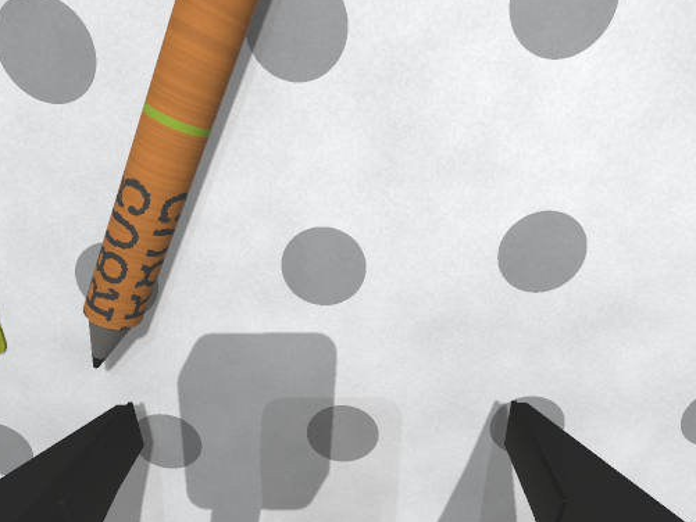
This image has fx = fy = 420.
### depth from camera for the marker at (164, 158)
around 8.5 cm

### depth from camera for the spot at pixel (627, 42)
around 8.6 cm

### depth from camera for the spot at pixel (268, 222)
around 10.3 cm

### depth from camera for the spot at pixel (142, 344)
around 11.8 cm

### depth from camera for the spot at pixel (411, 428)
around 12.5 cm

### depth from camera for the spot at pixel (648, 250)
around 10.3 cm

